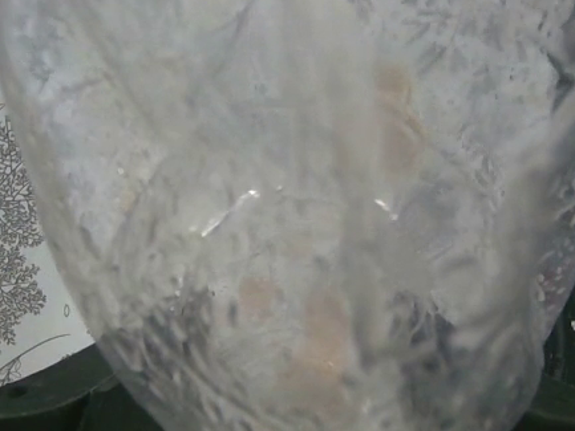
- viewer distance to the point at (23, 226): 25.6 cm
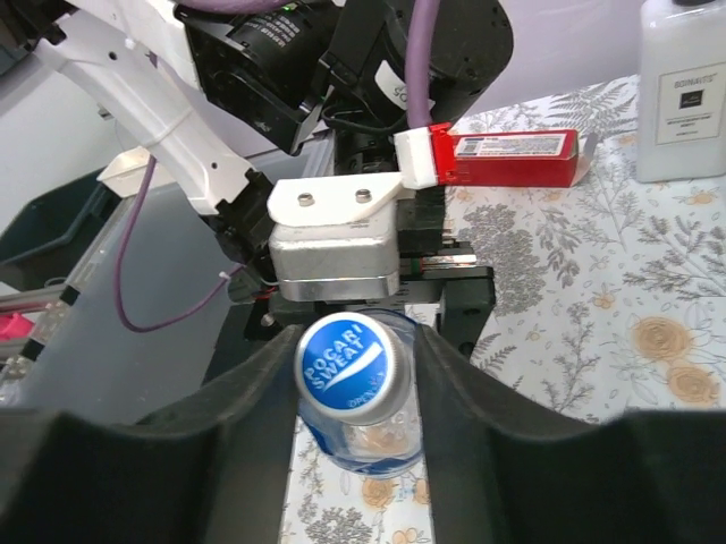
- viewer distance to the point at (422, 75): 13.6 cm
